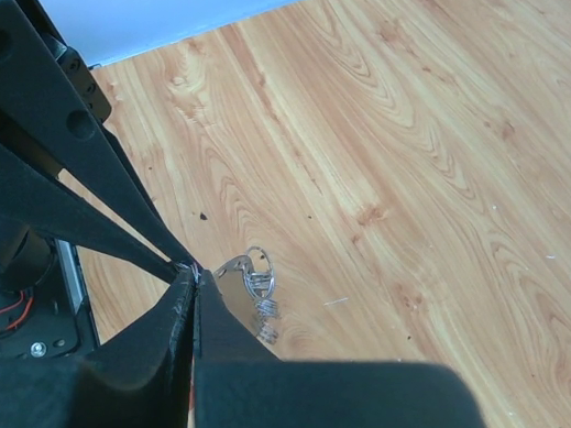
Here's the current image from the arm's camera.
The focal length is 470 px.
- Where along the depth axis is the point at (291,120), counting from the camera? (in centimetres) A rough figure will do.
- That's 54 centimetres.
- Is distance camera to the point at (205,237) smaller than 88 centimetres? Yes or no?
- Yes
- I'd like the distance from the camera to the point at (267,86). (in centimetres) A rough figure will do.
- Somewhere near 56 centimetres.
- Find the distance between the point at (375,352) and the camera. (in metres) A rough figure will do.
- Looks like 0.41 metres.
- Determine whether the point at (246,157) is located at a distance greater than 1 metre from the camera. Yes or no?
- No
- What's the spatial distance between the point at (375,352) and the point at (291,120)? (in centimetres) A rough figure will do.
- They're about 26 centimetres apart.
